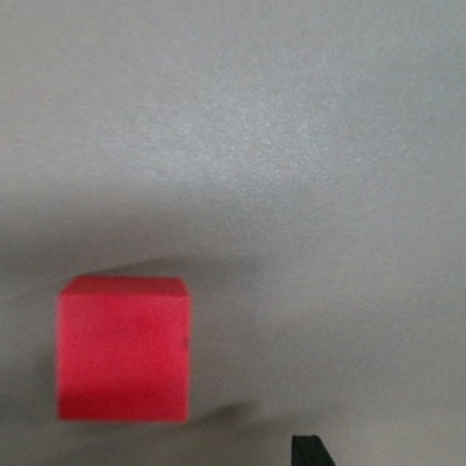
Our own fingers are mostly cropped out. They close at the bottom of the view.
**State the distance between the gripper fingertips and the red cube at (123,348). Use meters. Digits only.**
0.036

